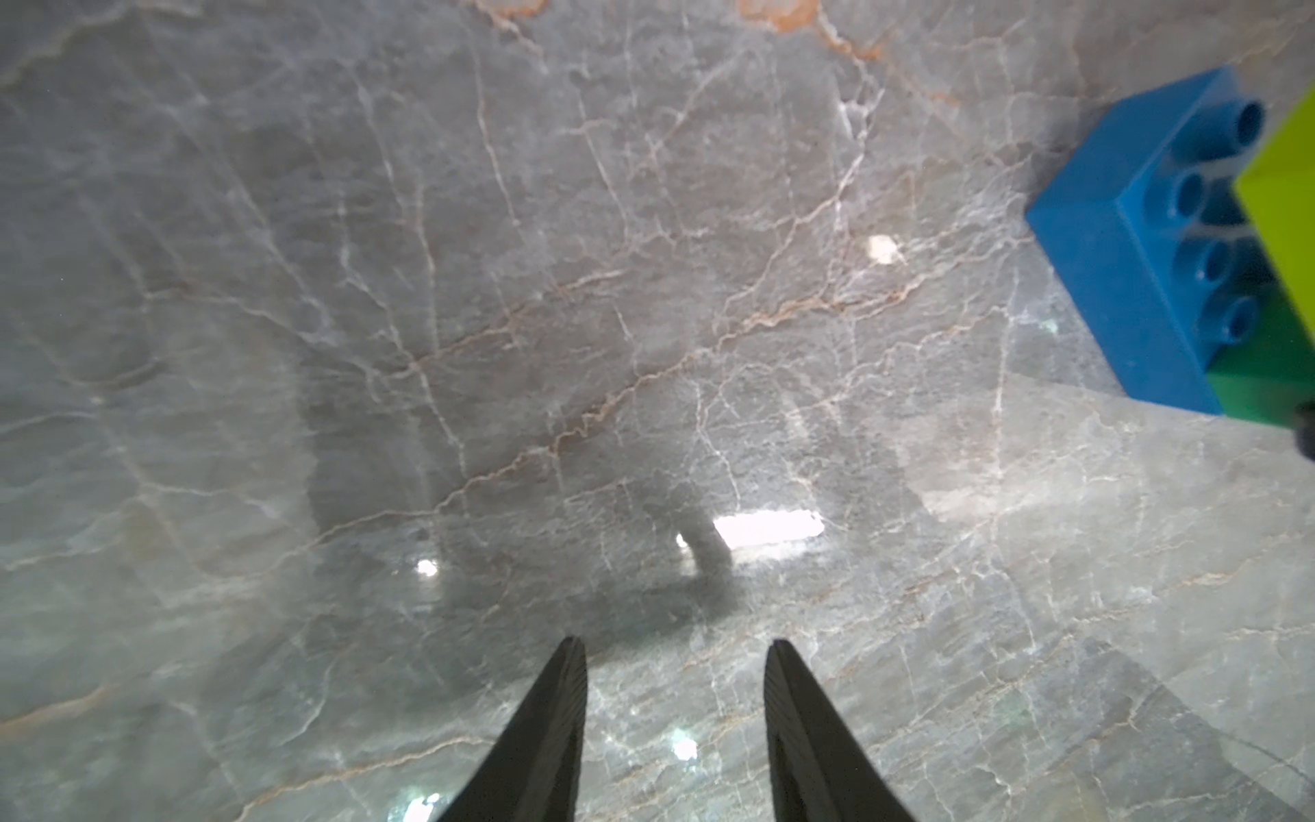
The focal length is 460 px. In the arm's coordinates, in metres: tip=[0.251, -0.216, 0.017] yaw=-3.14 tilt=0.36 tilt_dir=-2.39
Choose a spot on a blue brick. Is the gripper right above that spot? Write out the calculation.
Blue brick: pixel (1134, 218)
Where the gripper would land: (658, 635)
Offset right in the image ≈ 0.090 m
Offset up in the image ≈ 0.085 m
Image right, in the arm's axes = (cos(yaw), sin(yaw)) = (cos(-3.14), sin(-3.14)) = (-1.000, -0.002)
Image up, in the arm's axes = (-sin(yaw), cos(yaw)) = (0.002, -1.000)
Move = offset right * image right + offset up * image up = 0.090 * (-1.000, -0.002) + 0.085 * (0.002, -1.000) = (-0.090, -0.085) m
Goal = tip + move = (0.251, -0.216) + (-0.090, -0.085) = (0.161, -0.301) m
Length of the move = sqrt((-0.090)^2 + (-0.085)^2) = 0.124 m
Lined up (within 0.02 m)? 0.124 >= 0.02, so no
